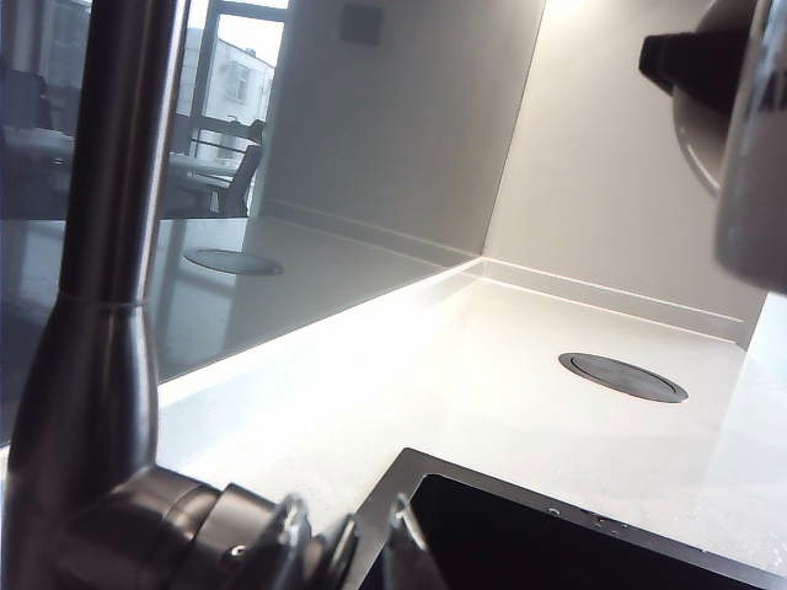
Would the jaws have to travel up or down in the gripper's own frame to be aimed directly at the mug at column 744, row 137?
up
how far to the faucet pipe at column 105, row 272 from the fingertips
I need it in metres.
0.105 m
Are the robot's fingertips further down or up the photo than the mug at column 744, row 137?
down
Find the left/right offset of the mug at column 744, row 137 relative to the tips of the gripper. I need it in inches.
3.0 in right
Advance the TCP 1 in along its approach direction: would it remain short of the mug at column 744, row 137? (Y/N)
Y
